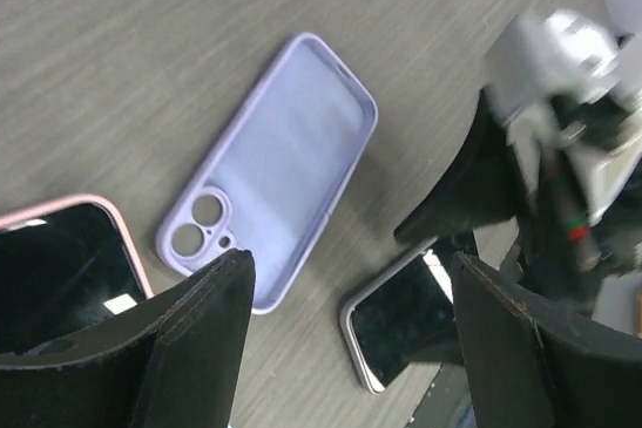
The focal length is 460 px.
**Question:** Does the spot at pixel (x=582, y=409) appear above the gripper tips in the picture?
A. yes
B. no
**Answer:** B

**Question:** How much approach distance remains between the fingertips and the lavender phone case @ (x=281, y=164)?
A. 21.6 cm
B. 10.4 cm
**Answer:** B

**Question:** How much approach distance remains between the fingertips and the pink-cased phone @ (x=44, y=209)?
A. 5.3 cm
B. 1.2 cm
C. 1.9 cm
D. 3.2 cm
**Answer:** D

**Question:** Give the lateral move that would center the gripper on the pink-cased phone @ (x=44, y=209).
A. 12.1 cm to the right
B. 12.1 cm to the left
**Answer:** B

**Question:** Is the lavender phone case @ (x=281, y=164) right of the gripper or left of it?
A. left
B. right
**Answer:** A

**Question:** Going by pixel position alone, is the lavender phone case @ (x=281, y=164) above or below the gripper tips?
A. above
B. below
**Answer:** A

